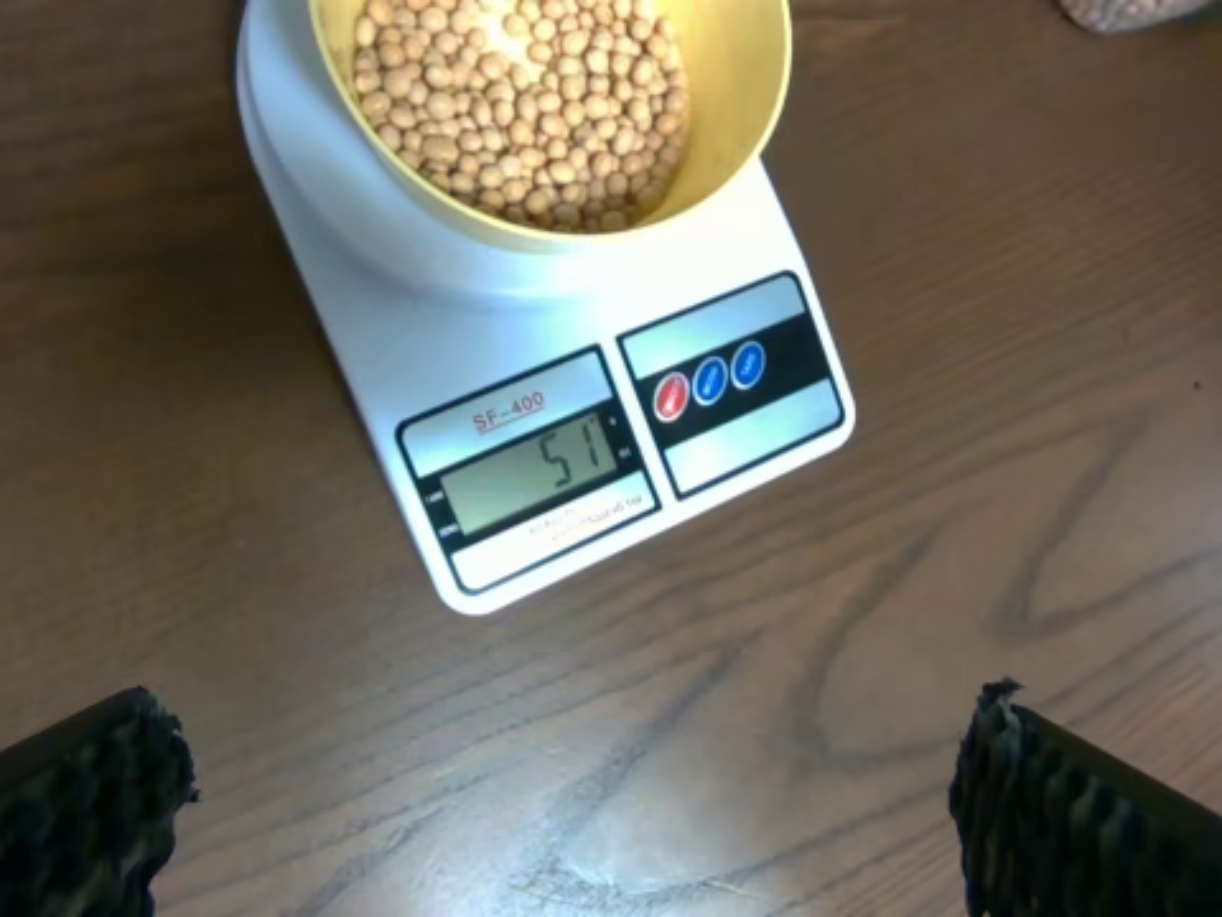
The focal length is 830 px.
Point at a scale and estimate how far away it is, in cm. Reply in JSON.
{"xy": [596, 385], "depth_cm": 25.4}
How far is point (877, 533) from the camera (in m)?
0.294
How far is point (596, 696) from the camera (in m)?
0.265
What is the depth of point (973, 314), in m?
0.314
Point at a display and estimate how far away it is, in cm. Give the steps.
Position in the image: (551, 462)
Edges: (453, 506), (607, 439)
Size in the image = √((607 − 453)² + (506 − 439)²) = 168 px
Physical size ≈ 5.1 cm
Distance from the camera = focal length × physical size / size in the image = 830 × 5.1 / 168 = 25.2 cm
